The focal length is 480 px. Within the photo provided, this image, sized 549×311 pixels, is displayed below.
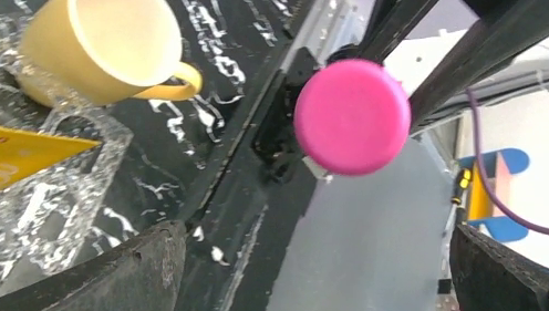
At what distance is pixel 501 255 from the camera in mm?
102

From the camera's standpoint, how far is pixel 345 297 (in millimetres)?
626

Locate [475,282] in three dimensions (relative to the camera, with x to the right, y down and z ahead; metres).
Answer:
(0.051, 0.032, 0.115)

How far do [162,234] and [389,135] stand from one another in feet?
0.213

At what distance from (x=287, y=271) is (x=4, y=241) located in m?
0.298

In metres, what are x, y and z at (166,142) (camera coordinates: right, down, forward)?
(-0.100, -0.012, 0.463)

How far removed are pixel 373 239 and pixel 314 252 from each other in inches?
6.01

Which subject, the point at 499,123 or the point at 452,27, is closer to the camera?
the point at 452,27

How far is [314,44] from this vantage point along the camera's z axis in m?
0.700

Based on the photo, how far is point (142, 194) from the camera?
0.431m

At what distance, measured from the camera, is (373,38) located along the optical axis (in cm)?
16.0

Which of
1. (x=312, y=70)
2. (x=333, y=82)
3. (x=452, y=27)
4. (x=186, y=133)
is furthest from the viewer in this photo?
(x=452, y=27)

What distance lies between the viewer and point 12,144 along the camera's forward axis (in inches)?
8.80

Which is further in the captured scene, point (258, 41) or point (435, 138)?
point (435, 138)

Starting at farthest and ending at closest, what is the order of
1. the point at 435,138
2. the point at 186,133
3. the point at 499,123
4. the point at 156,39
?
the point at 499,123 > the point at 435,138 > the point at 186,133 > the point at 156,39

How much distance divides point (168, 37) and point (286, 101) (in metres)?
0.265

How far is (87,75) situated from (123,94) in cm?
2.7

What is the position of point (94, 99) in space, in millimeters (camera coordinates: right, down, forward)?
(-119, -37, 332)

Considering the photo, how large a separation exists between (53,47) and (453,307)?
794 mm

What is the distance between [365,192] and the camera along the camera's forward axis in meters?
0.726

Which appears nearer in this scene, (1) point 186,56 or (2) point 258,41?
(1) point 186,56

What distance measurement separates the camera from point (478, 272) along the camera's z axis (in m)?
0.113

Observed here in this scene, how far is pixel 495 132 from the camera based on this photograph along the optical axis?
3177 millimetres
